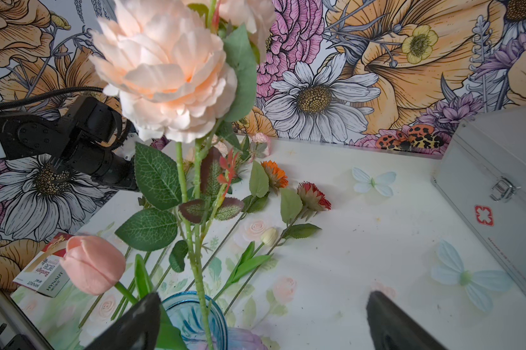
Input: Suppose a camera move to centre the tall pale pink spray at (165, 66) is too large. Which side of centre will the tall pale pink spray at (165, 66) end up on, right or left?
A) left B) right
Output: B
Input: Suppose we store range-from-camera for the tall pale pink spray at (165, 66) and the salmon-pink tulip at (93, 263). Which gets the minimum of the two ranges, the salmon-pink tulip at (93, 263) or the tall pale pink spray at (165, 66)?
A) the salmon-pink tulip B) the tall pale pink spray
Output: B
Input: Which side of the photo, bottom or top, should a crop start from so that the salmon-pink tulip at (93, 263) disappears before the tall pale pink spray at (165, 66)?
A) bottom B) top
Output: A
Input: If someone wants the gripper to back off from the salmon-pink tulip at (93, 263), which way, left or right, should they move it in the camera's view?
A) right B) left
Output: A
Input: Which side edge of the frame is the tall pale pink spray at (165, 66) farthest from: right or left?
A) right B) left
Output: A
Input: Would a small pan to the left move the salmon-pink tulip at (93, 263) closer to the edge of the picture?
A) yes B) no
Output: B
